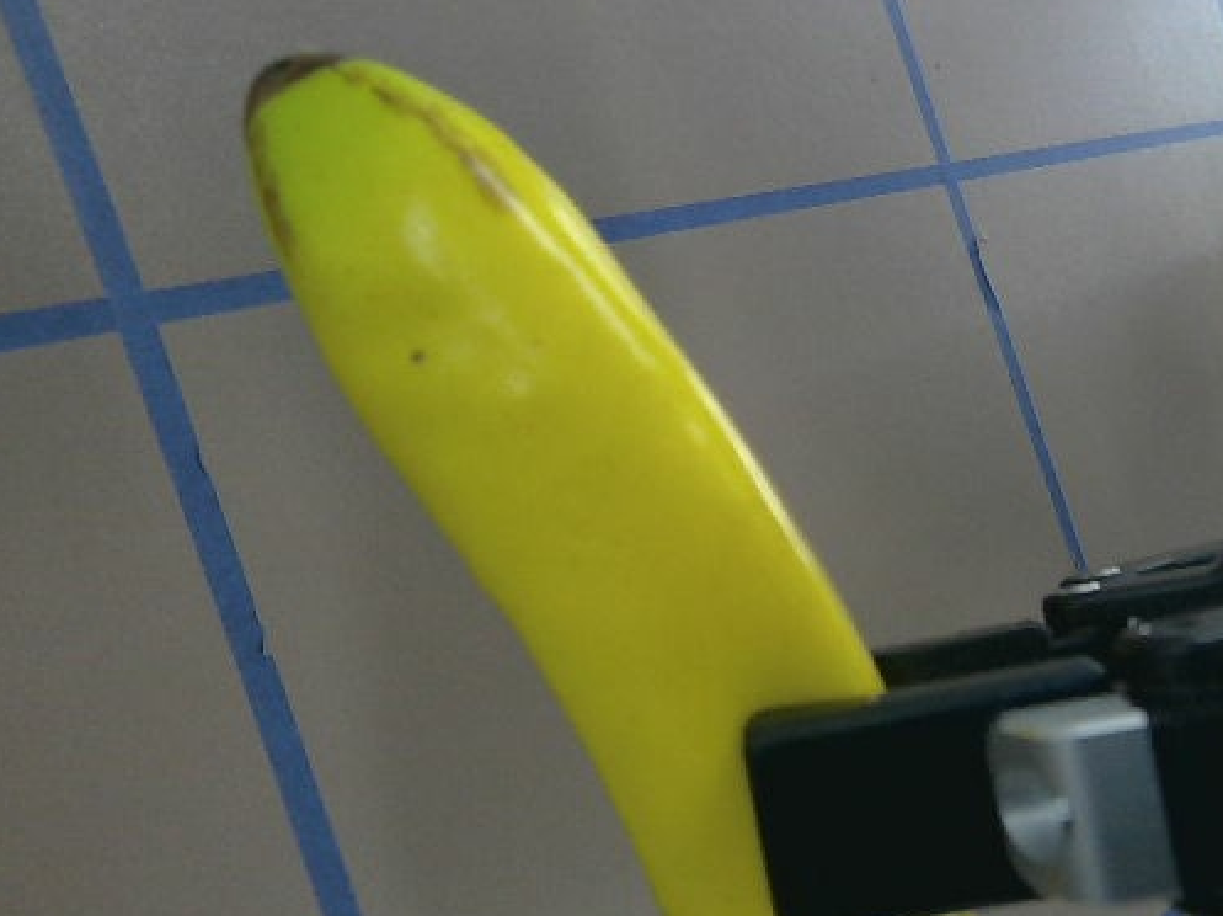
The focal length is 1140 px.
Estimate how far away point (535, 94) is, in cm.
42.9
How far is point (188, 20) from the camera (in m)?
0.350
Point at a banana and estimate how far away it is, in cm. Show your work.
Pixel: (486, 333)
Edges: (506, 614), (759, 471)
Apparent span = sqrt((759 - 506)^2 + (614 - 471)^2) = 291 px
Real span: about 3.2 cm
Depth = focal length * real span / apparent span = 1140 * 3.2 / 291 = 12.5 cm
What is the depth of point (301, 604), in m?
0.338
